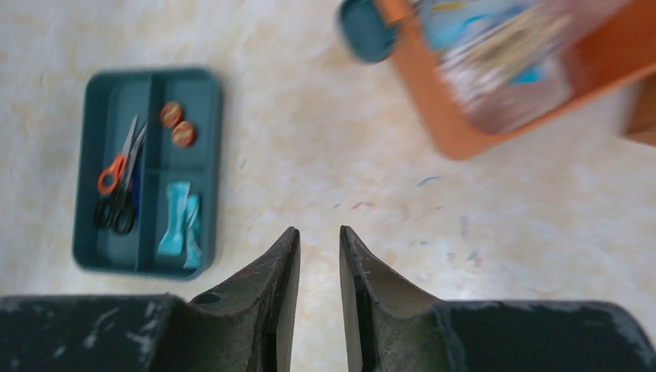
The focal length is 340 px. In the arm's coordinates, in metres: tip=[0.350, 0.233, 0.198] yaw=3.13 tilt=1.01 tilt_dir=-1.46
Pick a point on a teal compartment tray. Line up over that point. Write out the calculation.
Teal compartment tray: at (126, 93)
Going straight down, the gripper lands at: (356, 233)
Offset right in the image ≈ -0.264 m
Offset up in the image ≈ 0.158 m
Image right, in the arm's axes = (cos(yaw), sin(yaw)) = (cos(3.13), sin(3.13)) = (-1.000, 0.012)
Image up, in the arm's axes = (-sin(yaw), cos(yaw)) = (-0.012, -1.000)
Move = offset right × image right + offset up × image up = -0.264 × (-1.000, 0.012) + 0.158 × (-0.012, -1.000) = (0.262, -0.161) m
Target = tip + move = (0.350, 0.233) + (0.262, -0.161) = (0.612, 0.072) m
Distance to move = √(0.262² + (-0.161)²) = 0.308 m
Lined up before the move (within 0.02 m)? 0.308 ≥ 0.02, so no
